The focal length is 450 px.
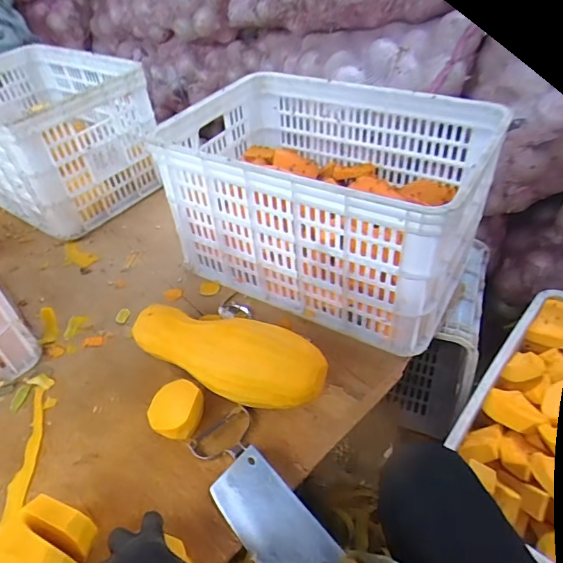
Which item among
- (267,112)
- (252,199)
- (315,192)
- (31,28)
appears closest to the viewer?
(315,192)

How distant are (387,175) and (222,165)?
32.3cm

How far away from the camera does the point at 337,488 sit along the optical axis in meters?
0.821

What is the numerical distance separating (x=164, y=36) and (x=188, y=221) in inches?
27.89

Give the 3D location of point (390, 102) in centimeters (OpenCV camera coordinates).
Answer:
(17.2, -28.1, 70.2)

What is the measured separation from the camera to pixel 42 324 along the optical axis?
0.803m

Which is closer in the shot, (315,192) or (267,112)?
(315,192)

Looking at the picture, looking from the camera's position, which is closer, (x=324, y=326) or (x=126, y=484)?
(x=126, y=484)

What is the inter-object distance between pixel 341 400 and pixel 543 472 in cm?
26.8

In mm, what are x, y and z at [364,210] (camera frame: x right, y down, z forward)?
(103, -87, 552)

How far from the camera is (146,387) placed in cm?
69.1

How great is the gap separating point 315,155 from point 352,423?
1.644ft

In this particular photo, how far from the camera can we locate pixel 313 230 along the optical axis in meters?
0.626

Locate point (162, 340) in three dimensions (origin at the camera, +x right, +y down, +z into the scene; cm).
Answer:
(-17.7, 8.8, 66.7)

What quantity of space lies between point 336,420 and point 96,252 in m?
0.593

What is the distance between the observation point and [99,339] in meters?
0.764

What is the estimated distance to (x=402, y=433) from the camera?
884 millimetres

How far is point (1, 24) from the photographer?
1167 mm

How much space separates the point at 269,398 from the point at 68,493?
288 millimetres

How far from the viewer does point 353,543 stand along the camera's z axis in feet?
2.546

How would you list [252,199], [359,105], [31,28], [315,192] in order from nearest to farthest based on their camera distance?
[315,192] < [252,199] < [359,105] < [31,28]

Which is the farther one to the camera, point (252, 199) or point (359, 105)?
point (359, 105)

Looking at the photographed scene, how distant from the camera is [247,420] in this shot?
628mm
